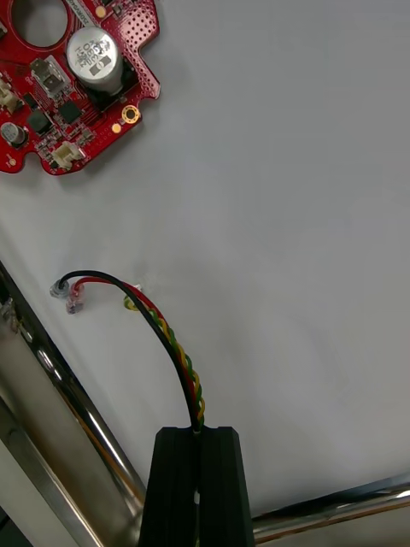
- How far away does pixel (309,148) sit from the point where this was shot in centimeters? Round it.
- Roughly 12 cm
- Distance from pixel (123,97) to pixel (64,160) in centimeters? Round it.
- Roughly 3 cm
- Depth reading at pixel (332,491) in centimeters? Round it.
- Roughly 17 cm
- Pixel (123,97) and pixel (87,255): which is further from the camera?
- Pixel (87,255)
- What is the true 3D distance from pixel (309,148) to pixel (125,53) in centimeters? Round it.
- Roughly 7 cm
- In the actual world, pixel (332,491) is how far from pixel (87,255) in centimeters? Round it.
- Roughly 16 cm
- What distance separates pixel (375,514) from the camera in centimeters? Round it.
- Roughly 16 cm
